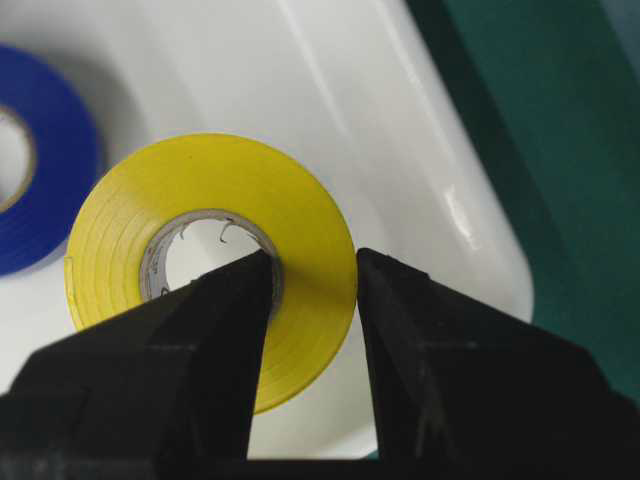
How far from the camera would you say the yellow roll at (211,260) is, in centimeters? About 23cm from the camera.
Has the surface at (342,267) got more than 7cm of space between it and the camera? Yes.
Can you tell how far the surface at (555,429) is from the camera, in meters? Approximately 0.08m.
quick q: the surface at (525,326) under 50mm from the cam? No.
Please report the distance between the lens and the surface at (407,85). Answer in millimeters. About 209mm.
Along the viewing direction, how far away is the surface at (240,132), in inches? The camera is 9in from the surface at (240,132).
